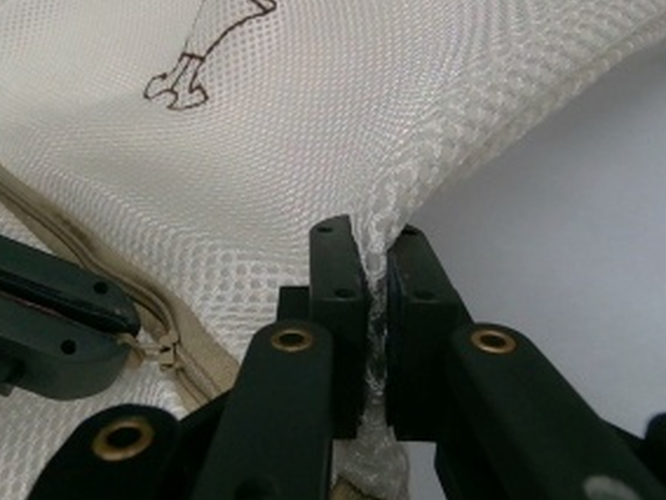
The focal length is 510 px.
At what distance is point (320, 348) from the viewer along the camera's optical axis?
7.0 centimetres

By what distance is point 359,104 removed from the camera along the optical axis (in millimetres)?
192

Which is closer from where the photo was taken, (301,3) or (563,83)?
(563,83)

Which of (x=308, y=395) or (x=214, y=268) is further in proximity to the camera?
(x=214, y=268)

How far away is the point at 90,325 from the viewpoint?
0.112 meters

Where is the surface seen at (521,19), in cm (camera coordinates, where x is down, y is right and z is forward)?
(-6.3, 5.2, 13.9)

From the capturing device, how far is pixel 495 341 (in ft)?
0.234

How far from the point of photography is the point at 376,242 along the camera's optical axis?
0.097 meters

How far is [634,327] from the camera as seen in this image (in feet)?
0.474

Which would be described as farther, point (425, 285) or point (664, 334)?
point (664, 334)

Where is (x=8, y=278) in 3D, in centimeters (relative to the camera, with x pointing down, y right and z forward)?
(0.6, -7.0, 10.7)

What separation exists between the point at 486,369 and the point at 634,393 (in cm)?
9.5

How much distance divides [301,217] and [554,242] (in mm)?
83

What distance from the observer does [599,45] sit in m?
0.120

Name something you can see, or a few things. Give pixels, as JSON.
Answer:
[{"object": "mesh bag", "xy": [385, 111]}]

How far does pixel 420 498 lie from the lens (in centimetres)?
11.3

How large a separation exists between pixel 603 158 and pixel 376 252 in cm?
12.3

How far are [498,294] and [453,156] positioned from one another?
67mm
